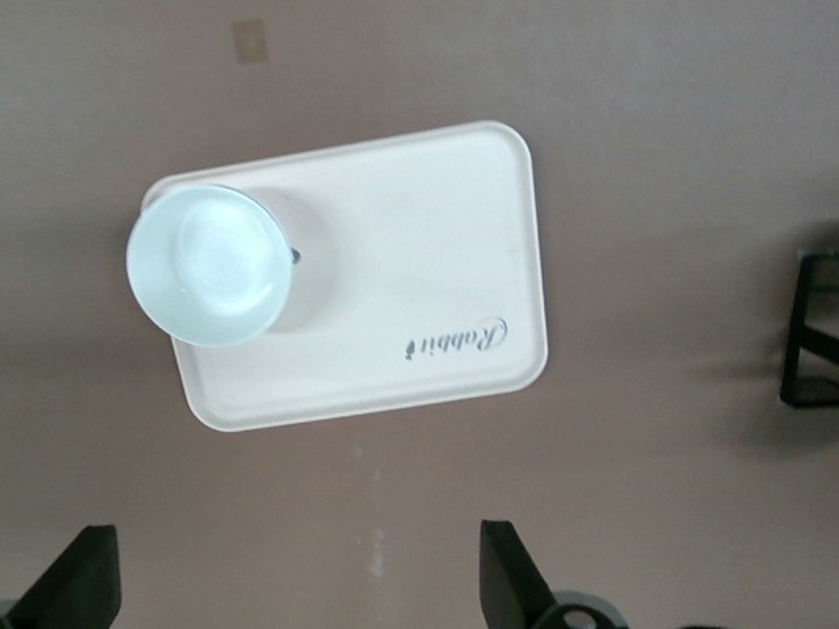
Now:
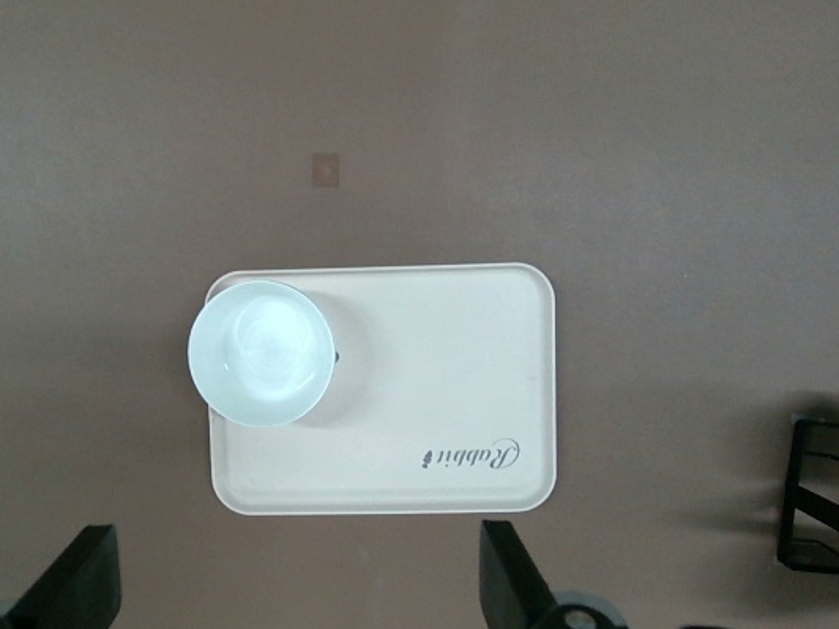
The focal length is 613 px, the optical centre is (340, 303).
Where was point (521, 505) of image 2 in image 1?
[514, 383]
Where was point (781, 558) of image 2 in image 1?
[784, 398]
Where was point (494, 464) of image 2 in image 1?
[481, 345]
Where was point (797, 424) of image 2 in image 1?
[803, 261]
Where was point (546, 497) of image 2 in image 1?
[539, 372]
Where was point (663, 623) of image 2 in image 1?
[665, 476]
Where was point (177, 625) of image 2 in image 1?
[182, 542]
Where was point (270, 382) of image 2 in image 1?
[228, 294]
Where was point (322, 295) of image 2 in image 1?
[269, 190]
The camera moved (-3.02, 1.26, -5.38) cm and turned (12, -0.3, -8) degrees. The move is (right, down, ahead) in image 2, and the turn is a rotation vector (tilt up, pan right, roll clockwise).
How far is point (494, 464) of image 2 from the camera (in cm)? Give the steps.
In image 1: (481, 345)
Lens distortion: small
With the camera's turn undone = (481, 345) rotated by (-12, 0.3, 8) degrees = (473, 498)
Shift in y = 498 - 464 = 34 px
Pixels from centre = 498 - 303 = 195 px
Depth = (focal length · move down - pixels from centre · move ahead) / shift = (613 · 1.26 - 195 · (-5.38)) / 34 = (772.38 - (-1049.1)) / 34 = 1821.48 / 34 = 53.6 cm
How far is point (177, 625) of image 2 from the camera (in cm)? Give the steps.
In image 1: (182, 542)
Lens distortion: small
With the camera's turn undone = (182, 542) rotated by (-12, 0.3, 8) degrees = (124, 676)
Shift in x = 124 - 177 = -53 px
Pixels from centre = 124 - 340 = -216 px
Depth = (focal length · move right - pixels from centre · move ahead) / shift = (613 · (-3.02) - (-216) · (-5.38)) / (-53) = (-1851.26 - 1162.08) / (-53) = -3013.34 / (-53) = 56.9 cm
